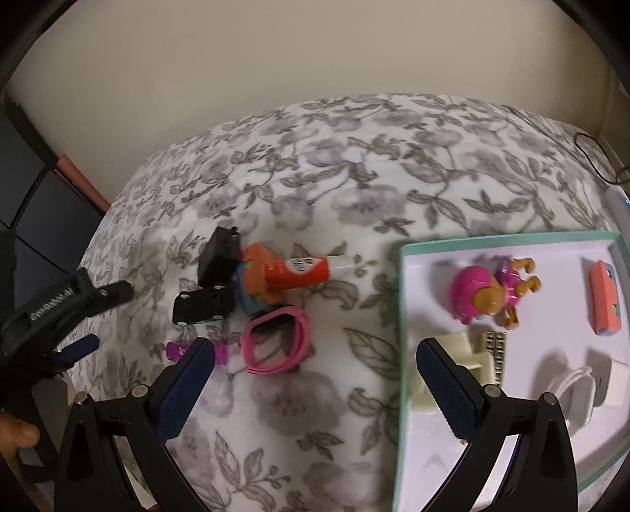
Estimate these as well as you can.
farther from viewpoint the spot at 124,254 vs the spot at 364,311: The spot at 124,254.
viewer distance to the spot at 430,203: 21.1 centimeters.
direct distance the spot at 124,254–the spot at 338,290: 41.8 centimeters.
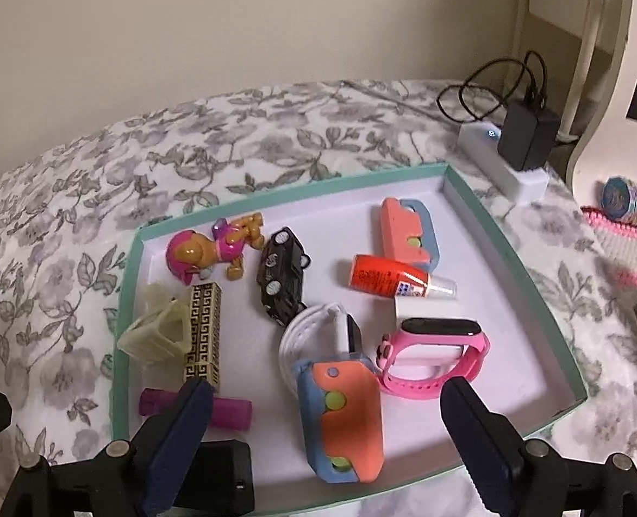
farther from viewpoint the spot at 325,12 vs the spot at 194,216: The spot at 325,12.
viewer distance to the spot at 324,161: 34.3 centimeters.
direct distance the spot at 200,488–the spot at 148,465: 9.7 centimeters.
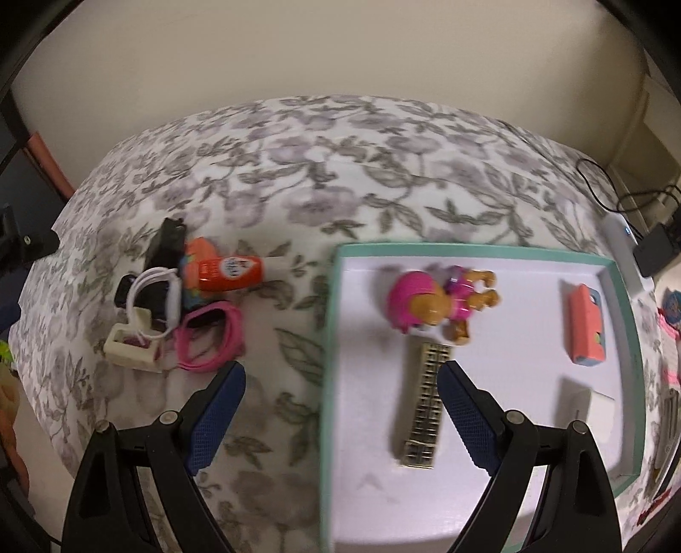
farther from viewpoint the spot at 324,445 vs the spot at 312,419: The spot at 312,419.
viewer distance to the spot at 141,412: 16.3 centimeters.
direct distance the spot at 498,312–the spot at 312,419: 15.9 centimeters.
